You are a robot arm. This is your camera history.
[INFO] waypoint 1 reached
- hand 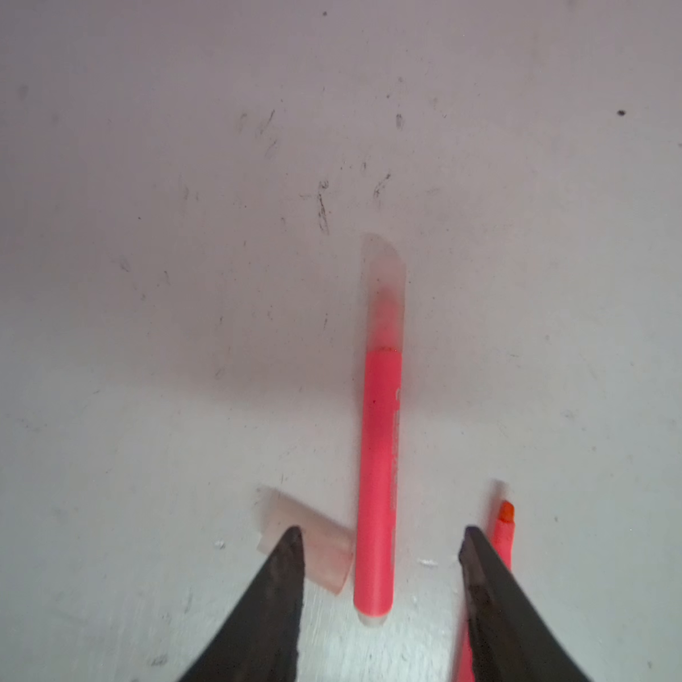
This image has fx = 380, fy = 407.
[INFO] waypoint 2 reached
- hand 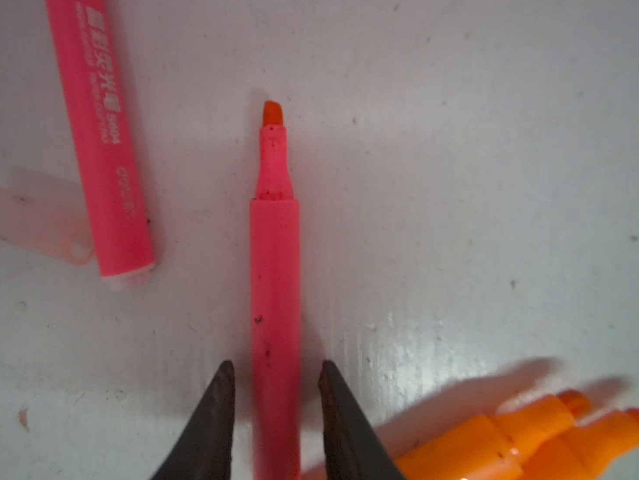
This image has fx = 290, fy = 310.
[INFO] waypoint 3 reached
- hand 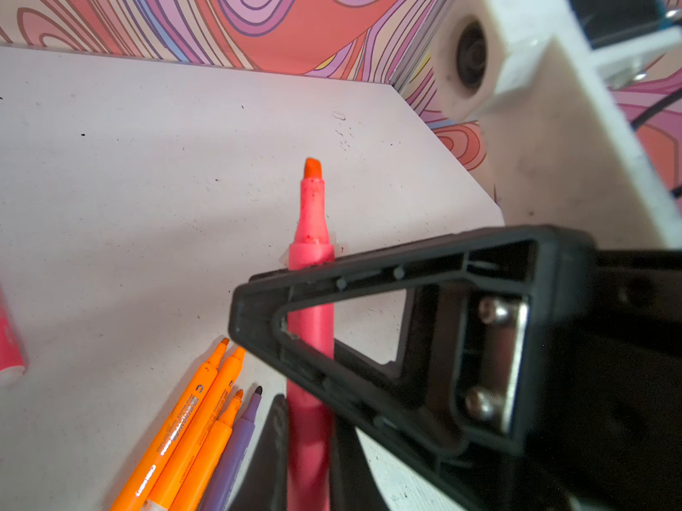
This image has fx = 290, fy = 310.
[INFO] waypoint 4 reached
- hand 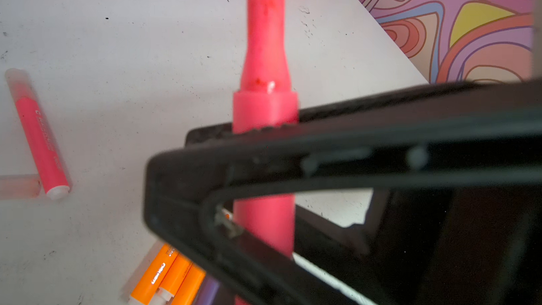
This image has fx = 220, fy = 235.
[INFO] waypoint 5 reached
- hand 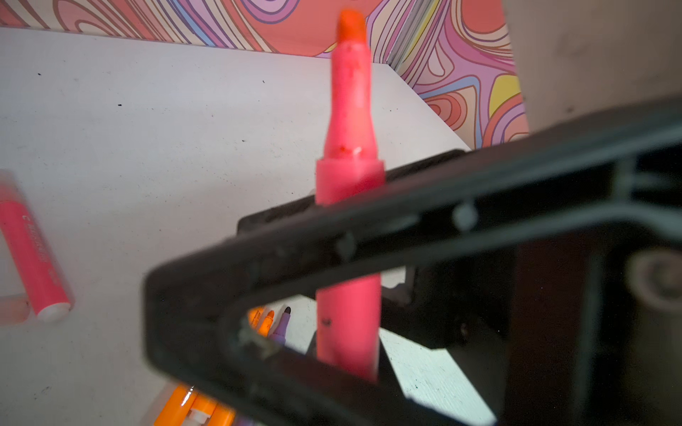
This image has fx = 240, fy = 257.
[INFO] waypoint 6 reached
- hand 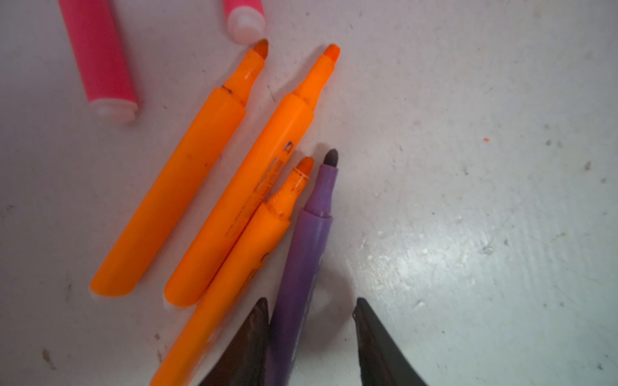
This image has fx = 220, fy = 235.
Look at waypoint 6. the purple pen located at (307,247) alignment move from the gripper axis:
Left 0.1 cm, then up 2.9 cm.
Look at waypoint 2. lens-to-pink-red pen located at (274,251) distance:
8.3 cm.
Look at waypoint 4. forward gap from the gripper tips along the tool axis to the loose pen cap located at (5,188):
8.9 cm.
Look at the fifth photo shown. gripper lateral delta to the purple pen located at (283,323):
Left 5.4 cm.
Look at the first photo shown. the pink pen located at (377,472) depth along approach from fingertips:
4.9 cm.
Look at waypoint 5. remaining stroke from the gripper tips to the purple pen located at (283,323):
9.0 cm.
